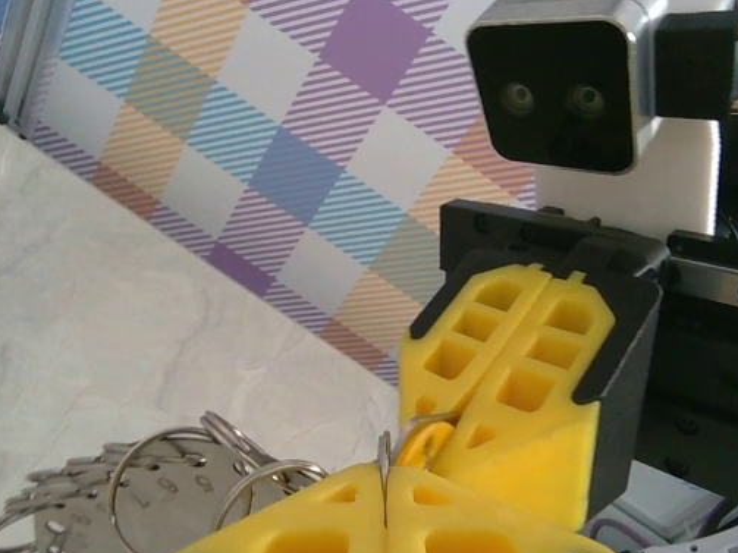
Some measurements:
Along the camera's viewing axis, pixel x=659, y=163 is 15.4 cm out.
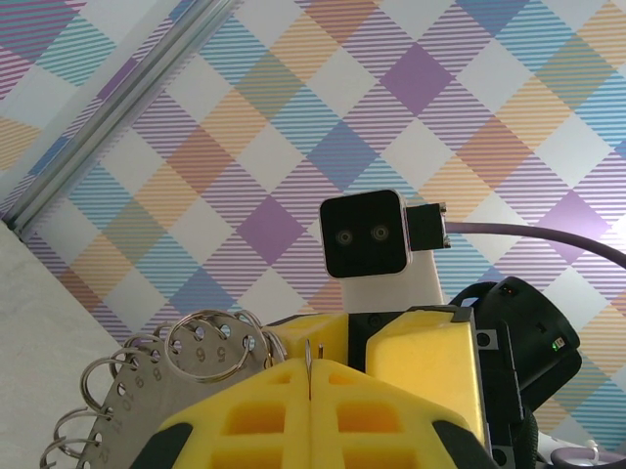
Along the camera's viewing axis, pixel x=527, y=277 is 63.3 cm out.
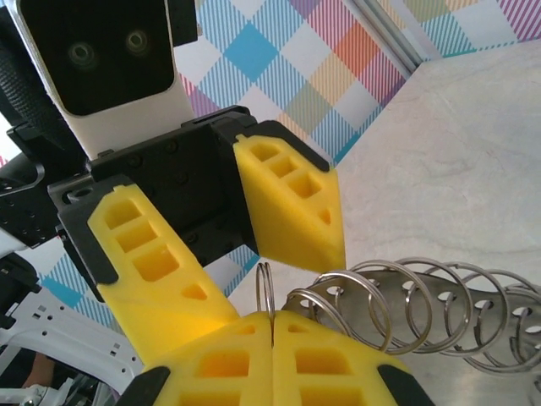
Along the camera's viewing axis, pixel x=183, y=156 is 14.2 cm out.
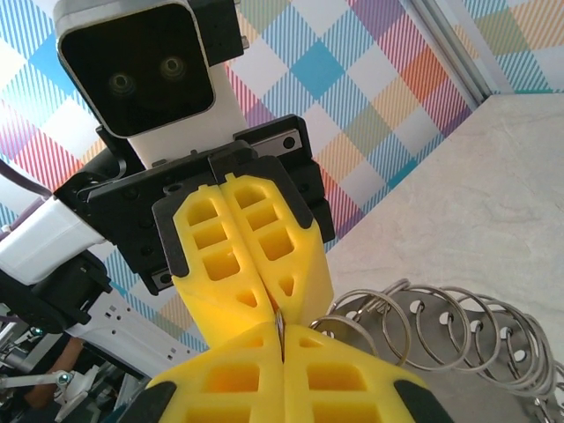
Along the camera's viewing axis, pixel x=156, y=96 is 12.6 cm out.
